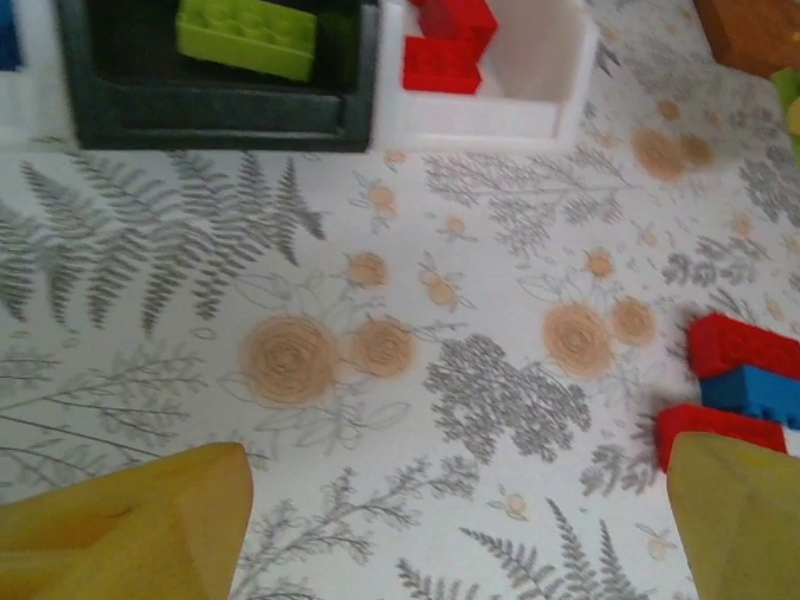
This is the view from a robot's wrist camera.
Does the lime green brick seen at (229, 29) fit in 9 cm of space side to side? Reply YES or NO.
YES
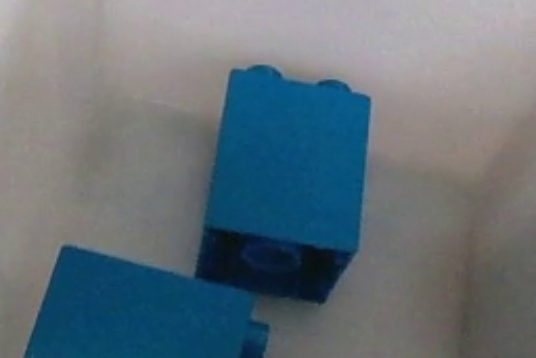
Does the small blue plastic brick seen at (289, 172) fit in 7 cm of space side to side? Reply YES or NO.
YES
